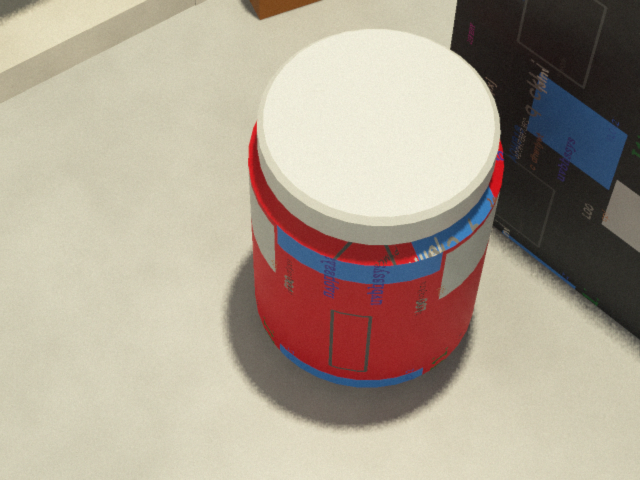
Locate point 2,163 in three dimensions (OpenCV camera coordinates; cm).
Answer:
(-12.8, -3.1, 56.4)

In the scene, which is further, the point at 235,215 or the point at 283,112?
the point at 235,215

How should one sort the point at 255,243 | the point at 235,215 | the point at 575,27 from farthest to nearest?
the point at 235,215, the point at 255,243, the point at 575,27

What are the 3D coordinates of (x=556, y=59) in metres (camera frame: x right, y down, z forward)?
(0.076, -0.058, 0.452)

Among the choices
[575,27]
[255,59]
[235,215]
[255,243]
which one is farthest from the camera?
[255,59]

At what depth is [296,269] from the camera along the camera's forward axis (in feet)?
1.484

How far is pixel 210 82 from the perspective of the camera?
586mm

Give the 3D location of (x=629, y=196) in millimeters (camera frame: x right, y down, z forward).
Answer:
(104, -15, 471)

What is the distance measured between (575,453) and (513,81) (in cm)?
13.5

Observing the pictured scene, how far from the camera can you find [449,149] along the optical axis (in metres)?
0.432

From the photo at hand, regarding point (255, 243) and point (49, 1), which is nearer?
point (255, 243)

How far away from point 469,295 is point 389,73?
8.8 centimetres

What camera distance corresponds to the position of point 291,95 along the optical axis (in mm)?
442

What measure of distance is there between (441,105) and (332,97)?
0.034 meters

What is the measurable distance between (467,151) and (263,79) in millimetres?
176

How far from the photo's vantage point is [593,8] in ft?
1.384

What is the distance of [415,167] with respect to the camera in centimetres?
42.8

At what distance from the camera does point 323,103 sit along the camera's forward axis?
440mm

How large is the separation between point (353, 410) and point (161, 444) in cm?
7.0

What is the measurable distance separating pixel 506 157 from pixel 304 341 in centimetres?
10.1

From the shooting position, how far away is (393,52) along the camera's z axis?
45.1cm

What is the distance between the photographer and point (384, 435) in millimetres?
504

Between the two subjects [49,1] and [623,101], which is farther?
[49,1]
